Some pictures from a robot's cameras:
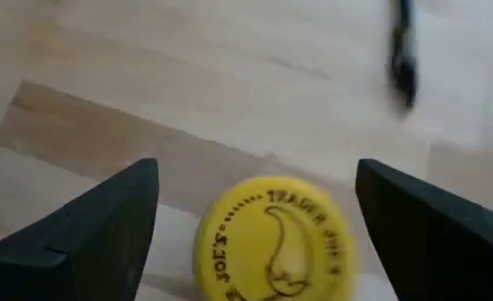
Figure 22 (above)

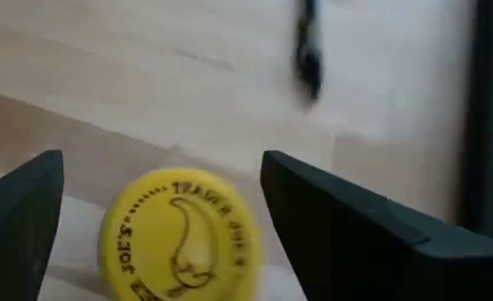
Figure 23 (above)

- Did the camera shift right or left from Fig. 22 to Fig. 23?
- right
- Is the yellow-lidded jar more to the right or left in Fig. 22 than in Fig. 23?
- right
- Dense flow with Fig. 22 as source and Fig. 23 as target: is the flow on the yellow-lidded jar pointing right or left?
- left
